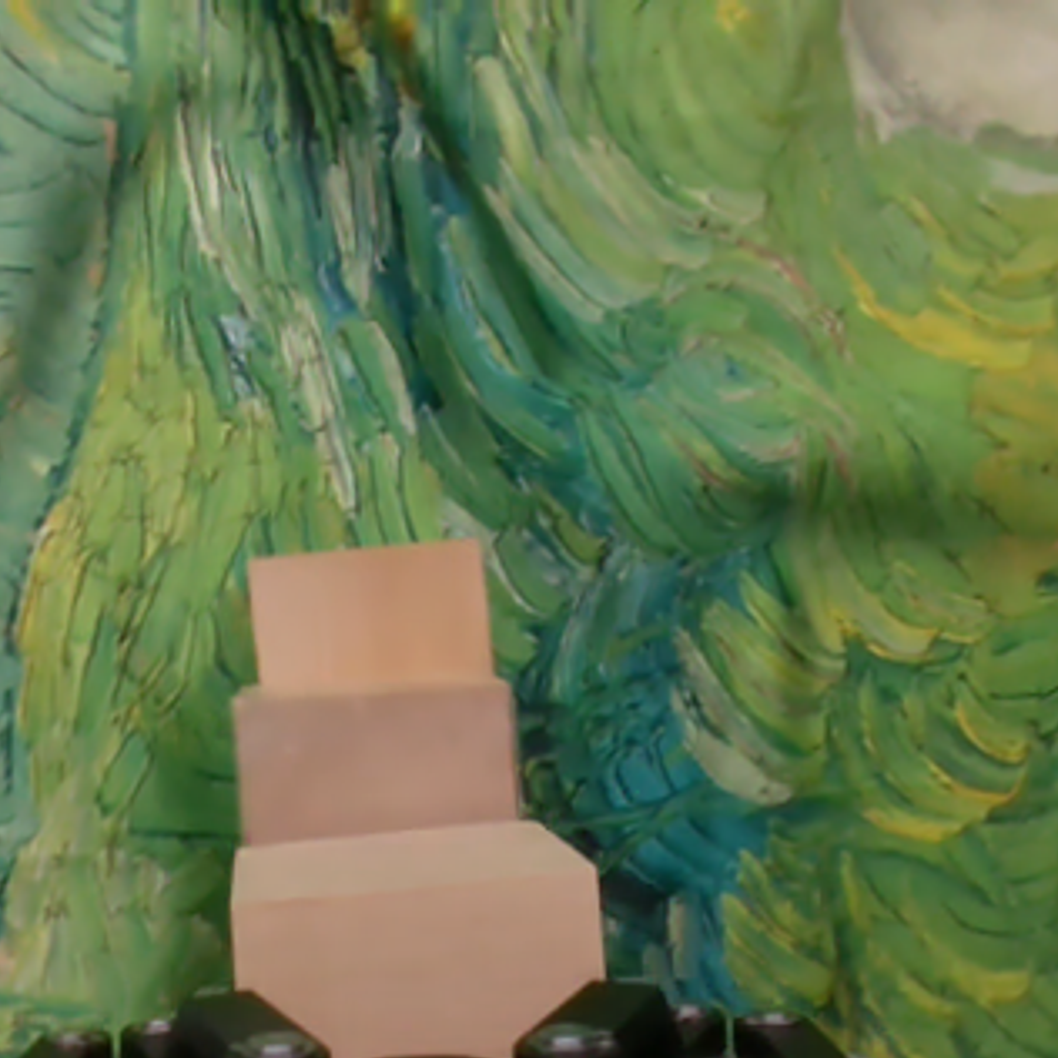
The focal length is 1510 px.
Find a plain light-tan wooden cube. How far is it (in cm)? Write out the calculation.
Pixel: (376, 758)
Edges: (240, 766), (514, 751)
Size in pixels = sqrt((514 - 240)^2 + (766 - 751)^2) = 274 px
Physical size: about 5.5 cm
Distance = focal length * physical size / size in pixels = 1510 * 5.5 / 274 = 30.3 cm
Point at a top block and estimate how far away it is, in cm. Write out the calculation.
Pixel: (366, 614)
Edges: (257, 630), (486, 607)
Size in pixels = sqrt((486 - 257)^2 + (630 - 607)^2) = 230 px
Physical size: about 5.6 cm
Distance = focal length * physical size / size in pixels = 1510 * 5.6 / 230 = 36.8 cm
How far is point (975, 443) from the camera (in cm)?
42.9
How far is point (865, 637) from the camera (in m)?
0.44
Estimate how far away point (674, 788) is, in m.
0.43
